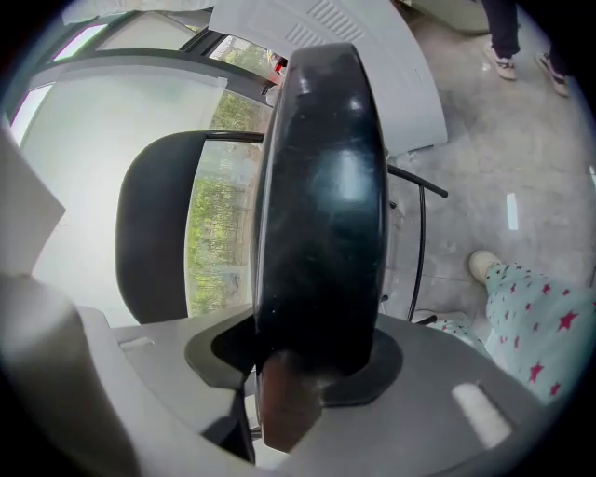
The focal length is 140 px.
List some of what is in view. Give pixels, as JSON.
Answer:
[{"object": "backrest", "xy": [154, 234]}]

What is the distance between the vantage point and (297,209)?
6.0cm

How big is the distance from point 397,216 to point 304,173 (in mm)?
614

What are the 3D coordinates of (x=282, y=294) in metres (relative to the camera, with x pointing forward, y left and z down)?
(0.062, 0.007, 0.027)

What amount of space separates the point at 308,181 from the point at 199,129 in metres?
0.697

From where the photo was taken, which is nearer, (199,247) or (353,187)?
(353,187)

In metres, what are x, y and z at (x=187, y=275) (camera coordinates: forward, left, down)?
(0.463, 0.439, 0.152)

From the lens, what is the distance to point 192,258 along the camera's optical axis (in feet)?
1.554

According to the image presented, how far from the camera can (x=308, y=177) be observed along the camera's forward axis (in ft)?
0.197

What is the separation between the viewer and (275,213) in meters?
0.062

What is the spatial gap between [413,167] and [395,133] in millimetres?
160

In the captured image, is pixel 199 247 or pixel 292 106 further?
pixel 199 247

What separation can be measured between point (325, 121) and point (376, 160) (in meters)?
0.032

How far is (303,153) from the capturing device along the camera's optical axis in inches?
2.38

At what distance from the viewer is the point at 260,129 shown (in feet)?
2.051

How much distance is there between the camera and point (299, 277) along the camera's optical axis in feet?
0.199

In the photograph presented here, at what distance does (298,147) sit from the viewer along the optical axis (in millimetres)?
61
